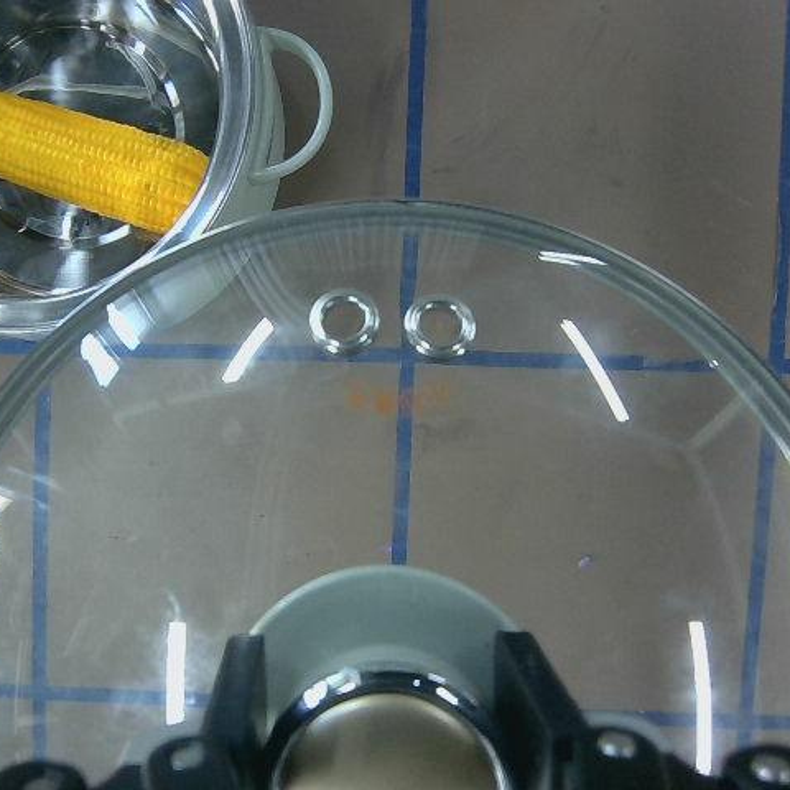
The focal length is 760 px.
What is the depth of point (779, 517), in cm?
46.2
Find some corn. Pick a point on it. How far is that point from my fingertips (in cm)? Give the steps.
Where the fingertips would meet: at (379, 675), depth ≈ 16.0 cm
Corn: at (137, 176), depth ≈ 40.4 cm
Forward = object depth - fingertip depth = 40.4 - 16.0 = 24.4 cm
Right of the fingertips ≈ -11.2 cm
Down from the fingertips ≈ -17.3 cm
Distance = √(forward² + right² + down²) = √(24.4² + (-11.2)² + (-17.3)²) = 31.9 cm
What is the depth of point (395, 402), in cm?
47.9
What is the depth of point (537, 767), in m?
0.123
